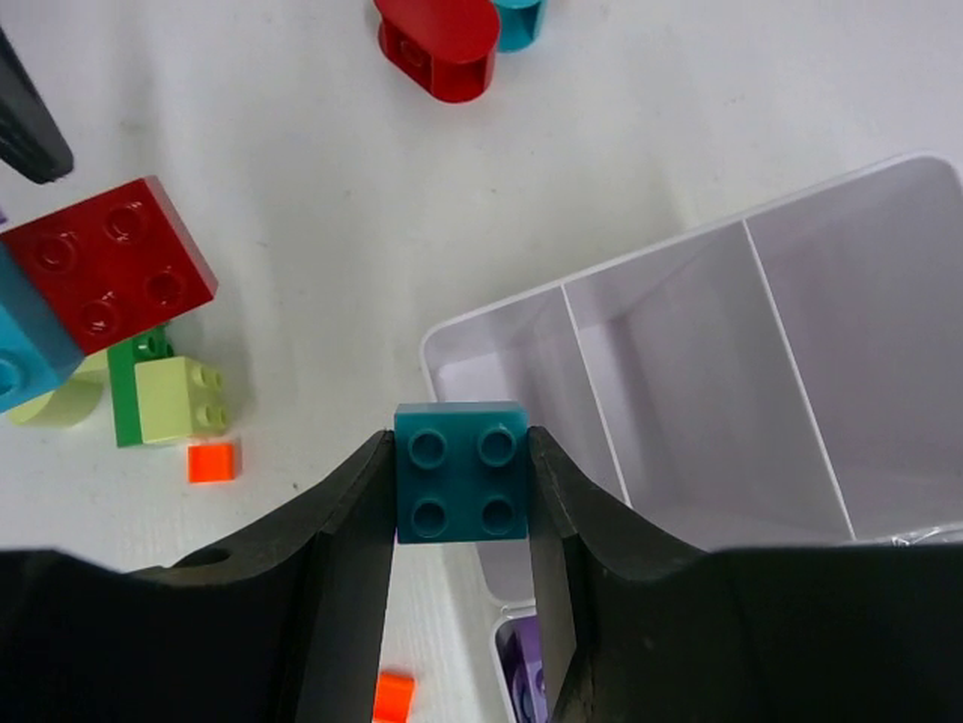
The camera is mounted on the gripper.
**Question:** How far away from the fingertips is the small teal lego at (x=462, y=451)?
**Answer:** That's about 1.1 centimeters.

